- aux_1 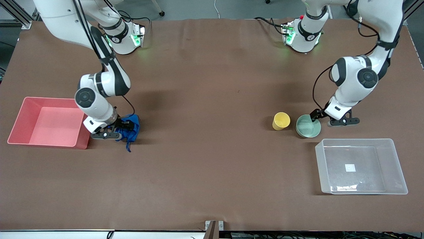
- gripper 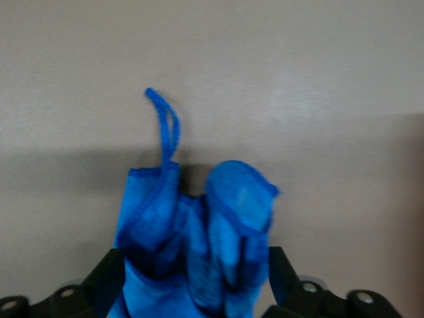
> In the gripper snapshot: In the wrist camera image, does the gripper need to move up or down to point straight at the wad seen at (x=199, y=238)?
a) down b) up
b
